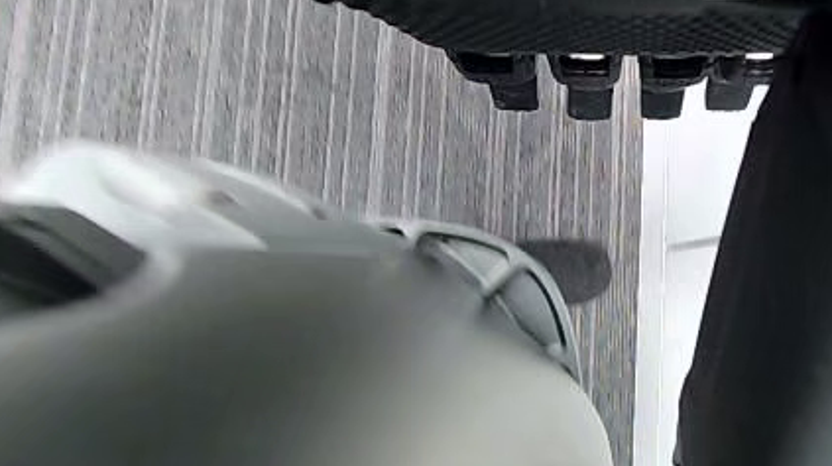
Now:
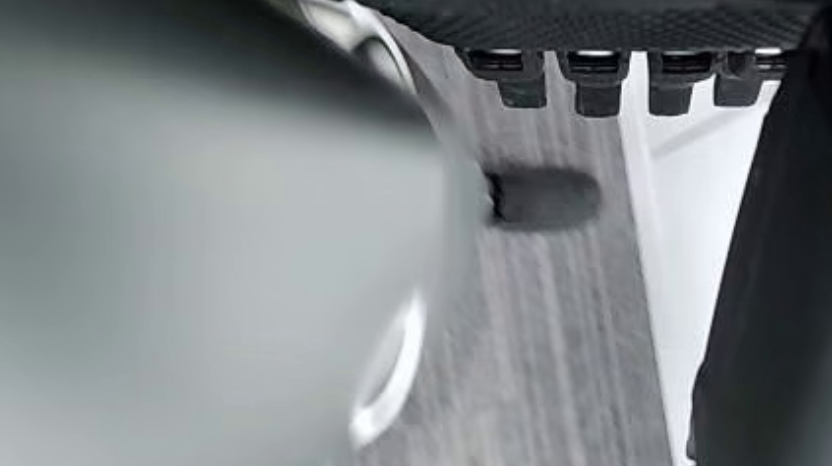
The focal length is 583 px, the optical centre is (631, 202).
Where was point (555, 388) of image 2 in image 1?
hidden
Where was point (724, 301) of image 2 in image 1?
on the gripper
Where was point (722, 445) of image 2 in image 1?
on the gripper
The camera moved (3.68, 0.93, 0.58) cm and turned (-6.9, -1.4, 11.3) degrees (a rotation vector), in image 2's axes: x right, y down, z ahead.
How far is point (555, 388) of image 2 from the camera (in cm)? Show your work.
Match in image 1: hidden, so can't triangulate
Depth by eye ~ 59.8 cm
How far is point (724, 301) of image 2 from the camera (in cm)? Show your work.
Match in image 1: it moves with the camera, so can't triangulate
Depth by eye ~ 6.6 cm
